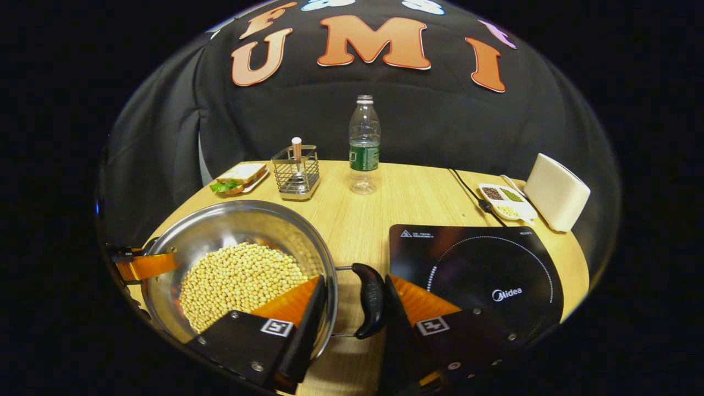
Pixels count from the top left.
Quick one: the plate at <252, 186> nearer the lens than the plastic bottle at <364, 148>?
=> No.
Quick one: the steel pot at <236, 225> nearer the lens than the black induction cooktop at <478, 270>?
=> No.
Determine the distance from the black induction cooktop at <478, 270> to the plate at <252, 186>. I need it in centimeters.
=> Somewhere around 48.0 cm.
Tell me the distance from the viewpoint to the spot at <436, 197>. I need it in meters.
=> Its depth is about 0.377 m.
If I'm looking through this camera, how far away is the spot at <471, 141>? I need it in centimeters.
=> The camera is 49.7 cm from the spot at <471, 141>.
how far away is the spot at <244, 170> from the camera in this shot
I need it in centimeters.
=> The camera is 40.3 cm from the spot at <244, 170>.
